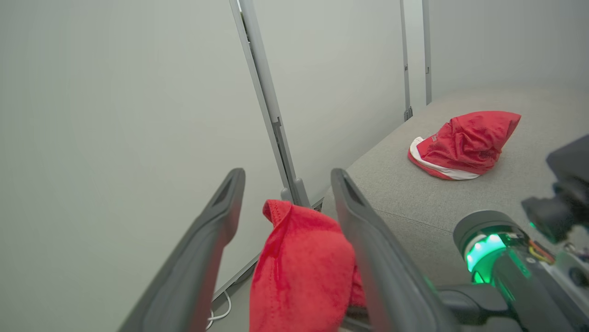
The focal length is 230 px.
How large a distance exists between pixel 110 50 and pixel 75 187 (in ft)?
0.99

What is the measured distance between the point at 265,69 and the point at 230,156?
0.31m

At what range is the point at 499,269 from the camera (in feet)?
0.37

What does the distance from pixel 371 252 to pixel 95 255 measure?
67.8 centimetres

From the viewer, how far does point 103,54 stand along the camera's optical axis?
0.46 meters

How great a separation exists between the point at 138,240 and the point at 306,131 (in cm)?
66.3

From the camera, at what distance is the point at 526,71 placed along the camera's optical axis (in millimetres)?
954

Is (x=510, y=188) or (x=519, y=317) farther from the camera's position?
(x=510, y=188)

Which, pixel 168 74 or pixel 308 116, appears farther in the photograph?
pixel 308 116

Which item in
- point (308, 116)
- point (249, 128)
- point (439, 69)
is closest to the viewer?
point (249, 128)

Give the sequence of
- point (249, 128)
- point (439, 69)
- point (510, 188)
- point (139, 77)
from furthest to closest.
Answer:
point (439, 69) > point (249, 128) > point (139, 77) > point (510, 188)

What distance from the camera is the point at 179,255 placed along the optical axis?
0.07 meters

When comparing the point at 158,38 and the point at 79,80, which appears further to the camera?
the point at 158,38

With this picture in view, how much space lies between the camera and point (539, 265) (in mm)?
101

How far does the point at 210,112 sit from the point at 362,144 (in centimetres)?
85.5

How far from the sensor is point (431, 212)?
1.394ft

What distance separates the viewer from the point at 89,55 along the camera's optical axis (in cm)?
44.6

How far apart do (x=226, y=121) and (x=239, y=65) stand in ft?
0.58

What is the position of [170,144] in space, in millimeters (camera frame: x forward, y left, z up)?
(579, 325, 37)

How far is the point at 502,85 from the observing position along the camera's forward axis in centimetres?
104.5

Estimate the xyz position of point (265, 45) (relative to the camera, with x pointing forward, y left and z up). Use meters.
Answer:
(0.739, 0.097, 0.374)

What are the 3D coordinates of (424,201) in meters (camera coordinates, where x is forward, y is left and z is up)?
(0.449, -0.261, -0.086)

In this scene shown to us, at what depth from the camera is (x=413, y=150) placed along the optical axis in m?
0.58
